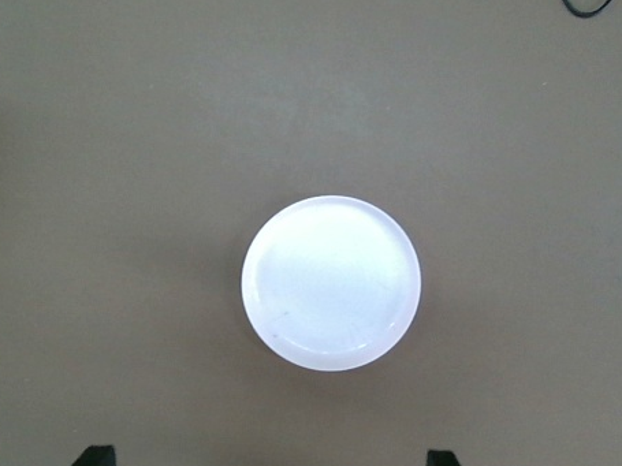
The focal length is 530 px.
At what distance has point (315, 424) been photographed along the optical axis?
1.898ft

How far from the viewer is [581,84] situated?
54.6cm

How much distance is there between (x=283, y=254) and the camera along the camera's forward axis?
0.559m

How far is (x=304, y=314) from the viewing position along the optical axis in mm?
565

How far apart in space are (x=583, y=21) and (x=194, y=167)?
41.9 centimetres

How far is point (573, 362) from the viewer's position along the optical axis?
0.570 meters

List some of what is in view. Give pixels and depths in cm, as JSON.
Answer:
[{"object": "pale pink plate", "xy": [331, 282], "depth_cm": 56.1}]

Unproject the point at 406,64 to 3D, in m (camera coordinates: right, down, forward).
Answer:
(0.097, -0.169, 0.546)

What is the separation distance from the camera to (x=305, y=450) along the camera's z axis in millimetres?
581

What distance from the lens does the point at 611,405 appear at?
0.574m

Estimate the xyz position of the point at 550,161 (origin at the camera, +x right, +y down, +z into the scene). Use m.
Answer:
(0.248, -0.073, 0.553)

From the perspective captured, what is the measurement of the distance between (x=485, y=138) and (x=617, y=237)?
0.580 ft

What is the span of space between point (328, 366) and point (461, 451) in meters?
0.184

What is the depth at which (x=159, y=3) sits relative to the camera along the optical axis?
541 millimetres

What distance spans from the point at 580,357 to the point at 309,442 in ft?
1.029
